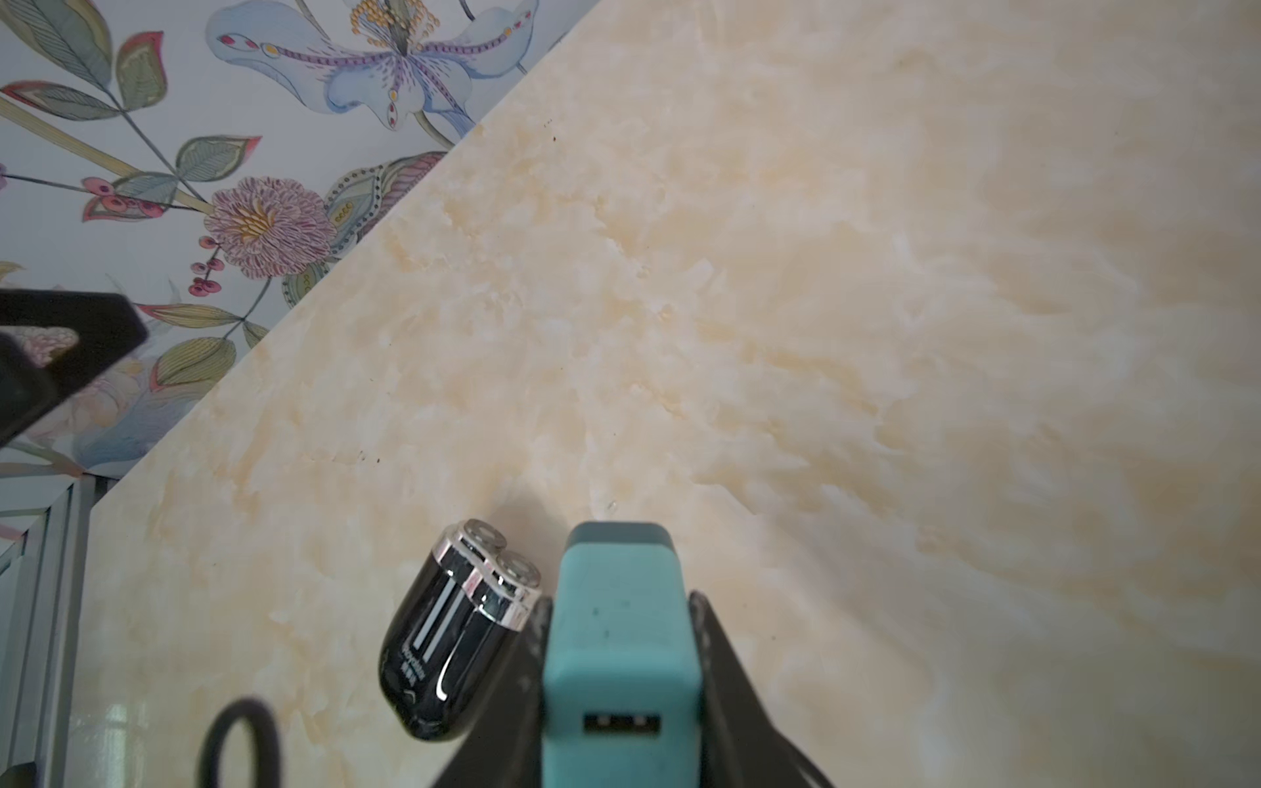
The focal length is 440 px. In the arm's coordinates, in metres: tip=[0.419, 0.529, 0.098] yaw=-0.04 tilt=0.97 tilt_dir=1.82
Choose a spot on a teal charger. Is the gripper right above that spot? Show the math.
Teal charger: pixel (624, 663)
Where the gripper would land: (618, 629)
Gap right in the image ≈ 0.012 m
Gap up in the image ≈ -0.004 m
Image right, in the arm's axes = (cos(yaw), sin(yaw)) = (cos(-0.04), sin(-0.04)) = (0.999, -0.040)
Image up, in the arm's axes = (-sin(yaw), cos(yaw)) = (0.040, 0.999)
Move = gap right × image right + gap up × image up = 0.012 × (0.999, -0.040) + (-0.004) × (0.040, 0.999) = (0.012, -0.004) m
New position = tip + move = (0.419, 0.529) + (0.012, -0.004) = (0.431, 0.525) m
Length of the move = √(0.012² + (-0.004)²) = 0.013 m
Lined up (within 0.02 m)? 0.013 < 0.02, so yes
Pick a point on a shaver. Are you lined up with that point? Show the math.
Shaver: pixel (470, 597)
Where the gripper would land: (618, 629)
Gap right in the image ≈ -0.084 m
Gap up in the image ≈ 0.007 m
Image right, in the arm's axes = (cos(yaw), sin(yaw)) = (cos(-0.04), sin(-0.04)) = (0.999, -0.040)
Image up, in the arm's axes = (-sin(yaw), cos(yaw)) = (0.040, 0.999)
Move = gap right × image right + gap up × image up = -0.084 × (0.999, -0.040) + 0.007 × (0.040, 0.999) = (-0.084, 0.010) m
New position = tip + move = (0.419, 0.529) + (-0.084, 0.010) = (0.335, 0.539) m
Length of the move = √((-0.084)² + 0.010²) = 0.085 m
Lined up (within 0.02 m)? 0.085 ≥ 0.02, so no
